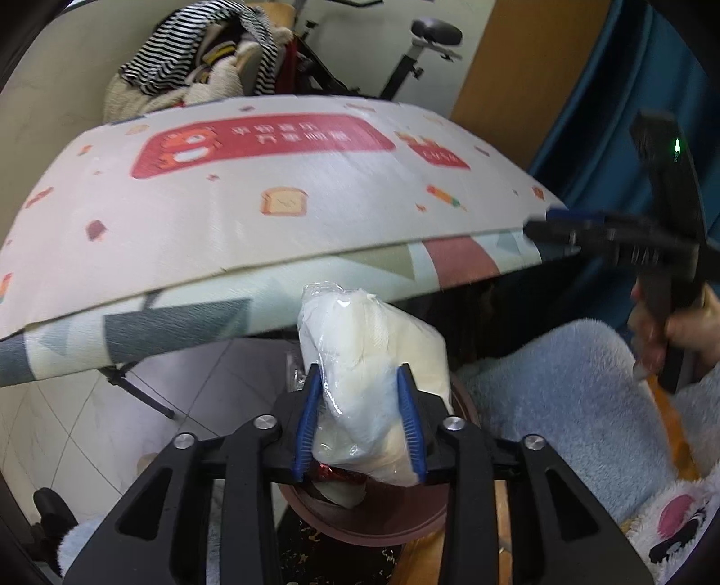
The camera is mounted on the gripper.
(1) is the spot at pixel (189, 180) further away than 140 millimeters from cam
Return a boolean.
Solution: true
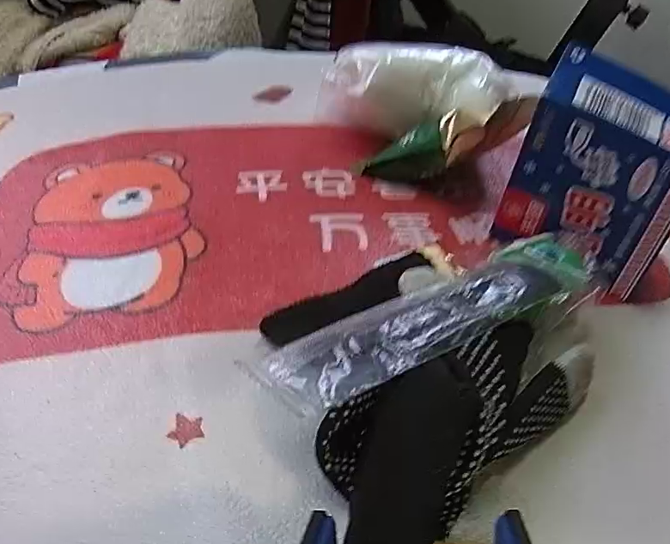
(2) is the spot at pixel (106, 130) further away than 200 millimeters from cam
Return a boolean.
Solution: true
